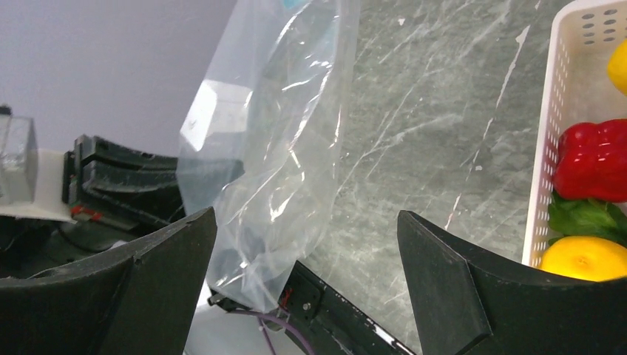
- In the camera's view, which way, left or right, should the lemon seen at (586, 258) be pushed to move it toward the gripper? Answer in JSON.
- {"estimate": "left"}
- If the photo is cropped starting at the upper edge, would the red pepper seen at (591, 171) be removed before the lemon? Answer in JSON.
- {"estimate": "yes"}
